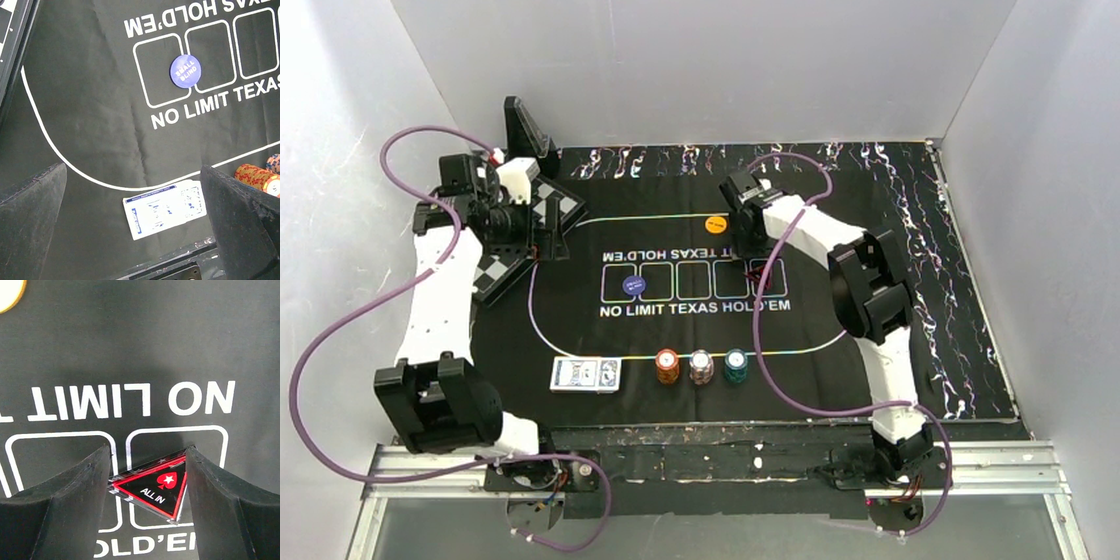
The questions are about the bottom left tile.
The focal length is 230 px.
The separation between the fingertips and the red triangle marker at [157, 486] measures 0.032m.
